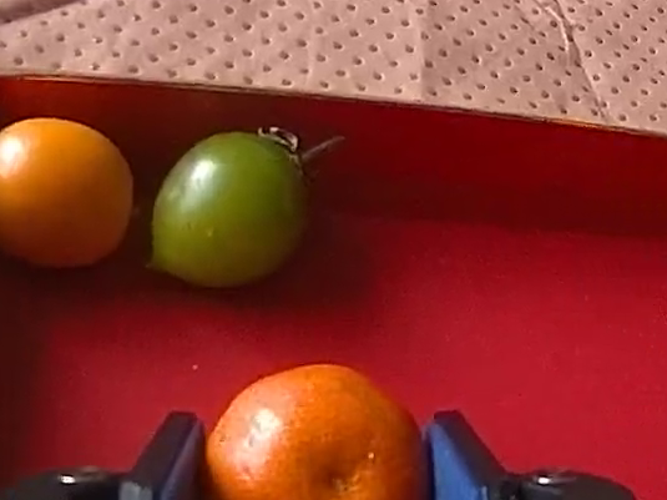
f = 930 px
The red tray at [545, 347] sits, compared with the orange mandarin at [314, 478], to the right in the photo.
Moving the green tomato at [230, 210] over to the red tray at [545, 347] requires a horizontal shift in the frame to the right.
toward the orange mandarin at [314, 478], the camera-relative depth direction for the red tray at [545, 347]: closer
